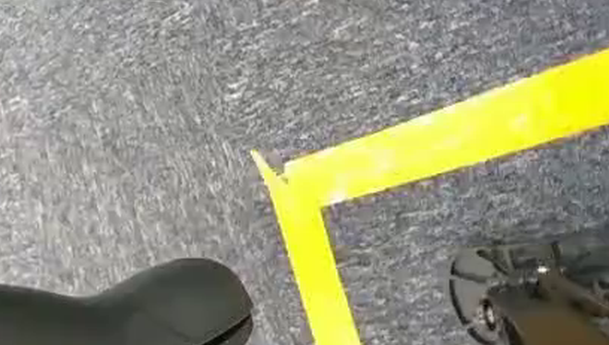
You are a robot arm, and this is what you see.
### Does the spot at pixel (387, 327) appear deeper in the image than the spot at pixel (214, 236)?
No.

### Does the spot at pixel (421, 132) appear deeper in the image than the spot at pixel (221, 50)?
No.

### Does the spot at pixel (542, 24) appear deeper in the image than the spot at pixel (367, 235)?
No.

